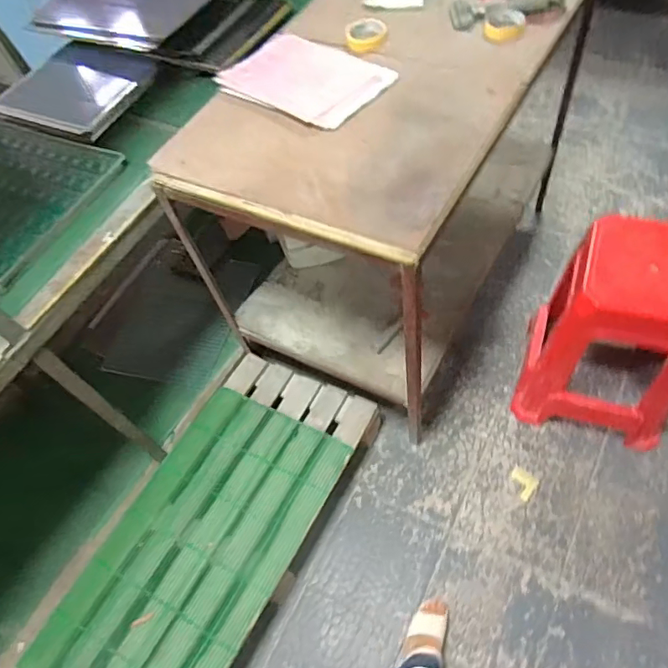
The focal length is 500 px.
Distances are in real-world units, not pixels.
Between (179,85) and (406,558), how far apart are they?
4.495 ft

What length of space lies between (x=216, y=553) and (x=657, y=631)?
3.687 feet

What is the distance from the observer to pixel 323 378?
5.082 feet

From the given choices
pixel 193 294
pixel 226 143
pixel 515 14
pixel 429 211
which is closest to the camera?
pixel 429 211

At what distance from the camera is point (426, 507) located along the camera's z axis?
4.501ft

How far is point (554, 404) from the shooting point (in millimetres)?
1386

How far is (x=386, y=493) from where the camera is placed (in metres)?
1.413

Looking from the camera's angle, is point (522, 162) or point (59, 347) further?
point (522, 162)

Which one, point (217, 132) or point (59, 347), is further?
point (59, 347)

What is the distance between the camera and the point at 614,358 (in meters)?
1.500

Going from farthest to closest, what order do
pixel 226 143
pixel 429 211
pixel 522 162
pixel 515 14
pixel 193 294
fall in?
1. pixel 193 294
2. pixel 522 162
3. pixel 515 14
4. pixel 226 143
5. pixel 429 211

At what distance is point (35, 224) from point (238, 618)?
99.8cm

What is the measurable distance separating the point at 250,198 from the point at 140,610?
102.4cm

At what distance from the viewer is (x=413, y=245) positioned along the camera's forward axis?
0.903 metres

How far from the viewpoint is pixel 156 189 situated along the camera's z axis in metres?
1.150

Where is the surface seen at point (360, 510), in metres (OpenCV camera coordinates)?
(0.079, 0.525, 1.389)

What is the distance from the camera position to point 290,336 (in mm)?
1494

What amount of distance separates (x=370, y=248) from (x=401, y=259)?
0.063 meters

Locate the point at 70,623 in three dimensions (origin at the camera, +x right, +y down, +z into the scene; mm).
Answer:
(-672, 745, 1201)

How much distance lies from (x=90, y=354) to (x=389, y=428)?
103.7 cm

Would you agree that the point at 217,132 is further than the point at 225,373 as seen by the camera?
No

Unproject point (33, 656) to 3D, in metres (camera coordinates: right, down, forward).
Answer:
(-0.757, 0.817, 1.173)

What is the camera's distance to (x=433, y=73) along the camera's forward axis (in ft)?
3.916
